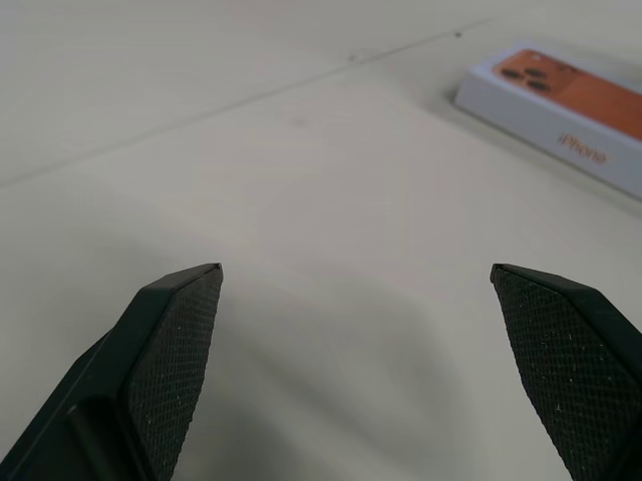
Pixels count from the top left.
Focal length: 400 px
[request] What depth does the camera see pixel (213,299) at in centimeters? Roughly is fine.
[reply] 10 cm
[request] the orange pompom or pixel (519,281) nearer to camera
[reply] I can't tell, because I don't see any orange pompom.
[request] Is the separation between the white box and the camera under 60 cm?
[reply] Yep
